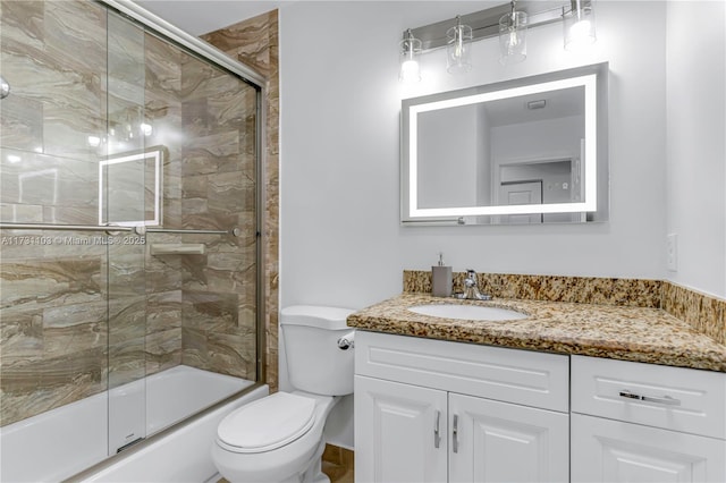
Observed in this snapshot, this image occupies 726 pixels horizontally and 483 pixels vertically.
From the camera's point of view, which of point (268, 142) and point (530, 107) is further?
point (268, 142)

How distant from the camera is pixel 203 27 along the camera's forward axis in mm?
2291

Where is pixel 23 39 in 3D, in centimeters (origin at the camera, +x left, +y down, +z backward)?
(134, -80, -148)

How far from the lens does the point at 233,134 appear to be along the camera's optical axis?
206 cm

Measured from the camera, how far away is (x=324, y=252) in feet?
6.39

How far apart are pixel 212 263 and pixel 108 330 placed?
56cm

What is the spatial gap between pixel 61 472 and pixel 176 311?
78 centimetres

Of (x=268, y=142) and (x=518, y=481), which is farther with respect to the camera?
(x=268, y=142)

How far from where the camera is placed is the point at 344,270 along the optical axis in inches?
74.6

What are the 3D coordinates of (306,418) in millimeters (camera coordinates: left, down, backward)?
(222, 702, -1477)

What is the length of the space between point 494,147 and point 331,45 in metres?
1.01

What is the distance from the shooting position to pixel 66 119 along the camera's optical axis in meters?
1.65

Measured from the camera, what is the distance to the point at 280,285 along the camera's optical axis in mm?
2088

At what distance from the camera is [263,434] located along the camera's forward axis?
136 centimetres

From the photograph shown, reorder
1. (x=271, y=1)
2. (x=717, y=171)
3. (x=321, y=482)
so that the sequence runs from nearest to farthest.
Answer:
(x=717, y=171) → (x=321, y=482) → (x=271, y=1)

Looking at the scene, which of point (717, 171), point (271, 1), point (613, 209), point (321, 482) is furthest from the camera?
point (271, 1)

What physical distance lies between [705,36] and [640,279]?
2.58 ft

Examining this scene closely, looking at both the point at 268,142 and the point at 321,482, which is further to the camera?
the point at 268,142

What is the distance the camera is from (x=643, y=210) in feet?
4.49

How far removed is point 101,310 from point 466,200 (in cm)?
173

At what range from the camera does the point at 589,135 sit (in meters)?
1.42

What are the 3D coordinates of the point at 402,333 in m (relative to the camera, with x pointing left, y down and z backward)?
(-0.12, 0.29, -1.17)

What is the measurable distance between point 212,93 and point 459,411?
190 cm
